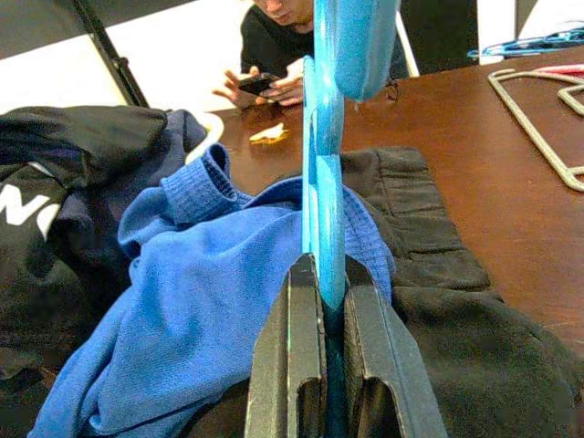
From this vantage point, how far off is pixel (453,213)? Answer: 28.8 cm
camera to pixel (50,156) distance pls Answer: 29.4 cm
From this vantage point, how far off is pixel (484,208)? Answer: 28.2 cm
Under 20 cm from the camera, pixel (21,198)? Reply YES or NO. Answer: NO
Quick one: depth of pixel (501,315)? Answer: 16.5 cm
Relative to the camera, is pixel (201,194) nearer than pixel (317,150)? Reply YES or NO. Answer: NO
